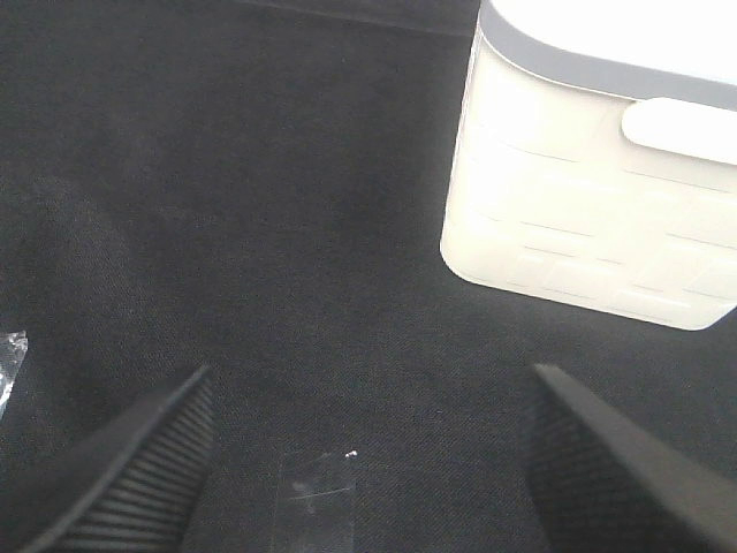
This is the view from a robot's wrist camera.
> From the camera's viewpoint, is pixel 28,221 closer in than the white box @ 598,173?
no
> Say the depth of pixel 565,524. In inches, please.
approx. 3.9 in
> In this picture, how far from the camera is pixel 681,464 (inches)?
approx. 3.2 in
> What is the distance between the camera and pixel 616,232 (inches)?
approx. 14.3 in
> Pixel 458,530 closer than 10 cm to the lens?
no
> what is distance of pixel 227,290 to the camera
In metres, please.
approx. 0.421 m
